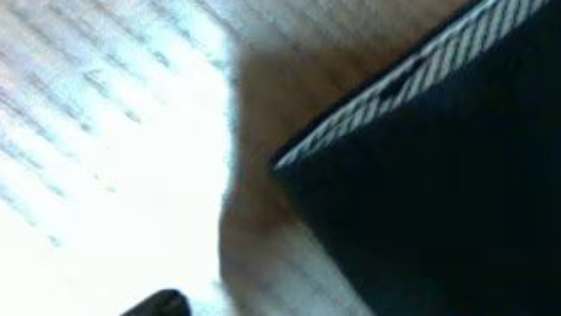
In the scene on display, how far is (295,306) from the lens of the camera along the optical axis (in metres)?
0.120

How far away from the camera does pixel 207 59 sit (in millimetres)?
108

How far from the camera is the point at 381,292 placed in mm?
109

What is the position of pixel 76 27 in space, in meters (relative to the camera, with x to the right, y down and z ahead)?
(-0.036, -0.024, 0.110)

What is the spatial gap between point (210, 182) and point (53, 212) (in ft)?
0.104

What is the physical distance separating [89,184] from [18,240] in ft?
0.064

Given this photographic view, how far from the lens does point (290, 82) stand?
0.348 ft

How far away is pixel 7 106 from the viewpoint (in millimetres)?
118

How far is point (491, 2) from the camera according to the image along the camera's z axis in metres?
0.093

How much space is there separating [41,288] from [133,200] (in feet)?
0.092

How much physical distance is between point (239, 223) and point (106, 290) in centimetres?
3.1

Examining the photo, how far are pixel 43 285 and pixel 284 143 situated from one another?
0.058 meters

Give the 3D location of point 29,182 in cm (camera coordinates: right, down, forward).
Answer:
(-4.7, 0.4, 12.2)

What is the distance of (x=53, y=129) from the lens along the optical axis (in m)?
0.117

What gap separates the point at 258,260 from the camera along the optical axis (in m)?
0.118

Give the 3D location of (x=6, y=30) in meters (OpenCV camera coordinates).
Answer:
(-0.048, -0.023, 0.113)

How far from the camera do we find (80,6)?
0.358 ft
